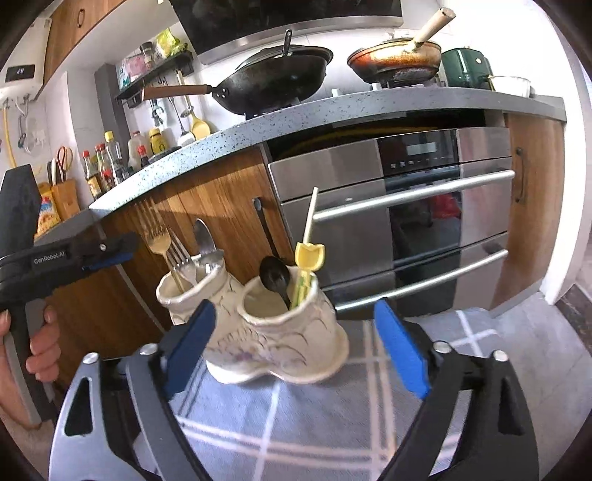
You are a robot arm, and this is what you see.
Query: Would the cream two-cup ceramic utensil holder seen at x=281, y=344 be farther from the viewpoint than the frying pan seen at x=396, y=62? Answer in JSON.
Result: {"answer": false}
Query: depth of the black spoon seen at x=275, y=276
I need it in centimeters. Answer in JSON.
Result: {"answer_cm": 23.1}
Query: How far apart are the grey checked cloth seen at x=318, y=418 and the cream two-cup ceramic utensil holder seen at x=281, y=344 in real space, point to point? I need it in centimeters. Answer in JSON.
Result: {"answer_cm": 10.2}
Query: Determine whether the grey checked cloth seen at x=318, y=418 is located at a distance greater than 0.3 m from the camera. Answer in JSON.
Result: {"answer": false}
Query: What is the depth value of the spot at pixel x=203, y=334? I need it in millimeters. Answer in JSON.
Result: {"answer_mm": 95}
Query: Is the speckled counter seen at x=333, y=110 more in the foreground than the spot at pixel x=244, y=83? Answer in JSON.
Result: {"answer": true}
